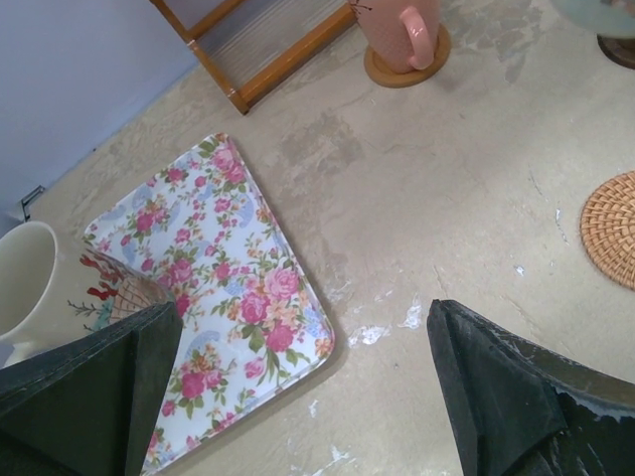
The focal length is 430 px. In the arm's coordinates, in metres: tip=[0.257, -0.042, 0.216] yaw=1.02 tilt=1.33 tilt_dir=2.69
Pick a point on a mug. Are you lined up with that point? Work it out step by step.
Mug: pixel (52, 290)
Spot straight below the gripper: (417, 392)
Error right in the image ≈ -0.223 m
Error up in the image ≈ 0.060 m
Image right, in the arm's axes = (cos(yaw), sin(yaw)) = (cos(1.02), sin(1.02)) = (0.523, 0.852)
Image up, in the arm's axes = (-sin(yaw), cos(yaw)) = (-0.852, 0.523)
Move = error right × image right + error up × image up = -0.223 × (0.523, 0.852) + 0.060 × (-0.852, 0.523) = (-0.168, -0.159) m
New position = tip + move = (0.257, -0.042) + (-0.168, -0.159) = (0.089, -0.201) m
Length of the move = √((-0.168)² + (-0.159)²) = 0.231 m
Lined up (within 0.02 m)? 0.231 ≥ 0.02, so no
